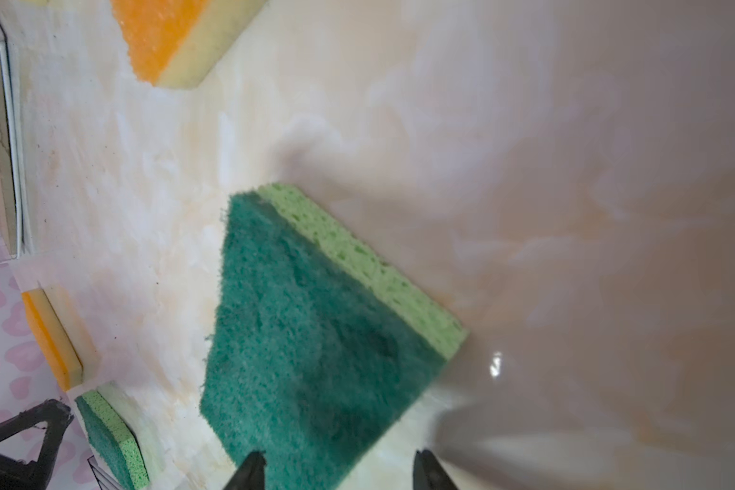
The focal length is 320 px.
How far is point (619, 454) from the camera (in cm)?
7.0
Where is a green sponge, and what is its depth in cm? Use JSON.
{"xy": [113, 441], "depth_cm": 33.1}
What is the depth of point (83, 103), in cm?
18.1
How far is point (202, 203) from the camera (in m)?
0.138
